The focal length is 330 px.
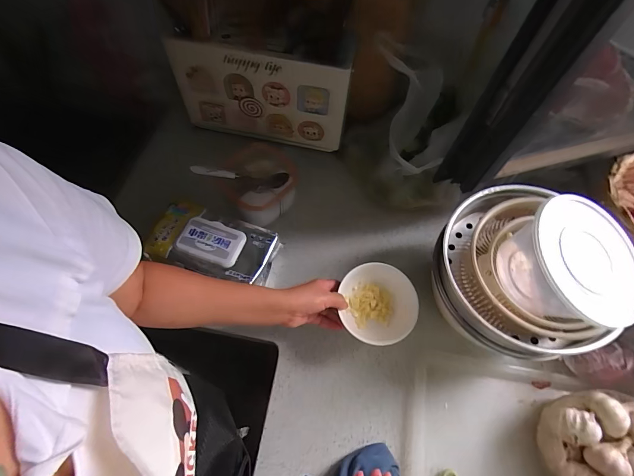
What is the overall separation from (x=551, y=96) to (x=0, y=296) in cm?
55.4

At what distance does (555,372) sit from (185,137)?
0.92 meters

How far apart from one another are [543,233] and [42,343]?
50.5cm

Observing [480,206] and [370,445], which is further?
[480,206]

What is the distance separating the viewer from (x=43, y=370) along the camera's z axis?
197 mm

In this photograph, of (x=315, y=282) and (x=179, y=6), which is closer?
(x=315, y=282)

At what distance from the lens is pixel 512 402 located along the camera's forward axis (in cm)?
55.8

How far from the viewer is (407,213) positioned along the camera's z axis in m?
0.71

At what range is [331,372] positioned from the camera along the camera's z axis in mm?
572

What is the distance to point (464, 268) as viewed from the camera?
22.29 inches

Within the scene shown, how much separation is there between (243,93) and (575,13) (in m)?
0.52

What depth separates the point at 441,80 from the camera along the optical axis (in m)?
0.58

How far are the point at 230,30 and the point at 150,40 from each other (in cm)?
21.7

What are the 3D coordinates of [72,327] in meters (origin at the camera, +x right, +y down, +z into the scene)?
(-0.168, 0.062, 0.229)

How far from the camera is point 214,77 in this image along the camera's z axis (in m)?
0.63

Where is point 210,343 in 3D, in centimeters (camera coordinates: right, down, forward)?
(-27.2, 27.0, 84.9)

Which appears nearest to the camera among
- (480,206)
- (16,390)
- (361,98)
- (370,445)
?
(16,390)

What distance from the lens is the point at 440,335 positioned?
59.6 centimetres

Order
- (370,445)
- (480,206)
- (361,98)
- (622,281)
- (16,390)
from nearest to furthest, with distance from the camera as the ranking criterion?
(16,390), (622,281), (370,445), (480,206), (361,98)

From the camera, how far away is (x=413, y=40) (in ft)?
1.97

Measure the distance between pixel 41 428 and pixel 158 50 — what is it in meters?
0.77

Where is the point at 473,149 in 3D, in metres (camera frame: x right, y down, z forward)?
(0.253, -0.144, 0.538)

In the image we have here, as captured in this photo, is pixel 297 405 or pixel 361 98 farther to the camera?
pixel 361 98
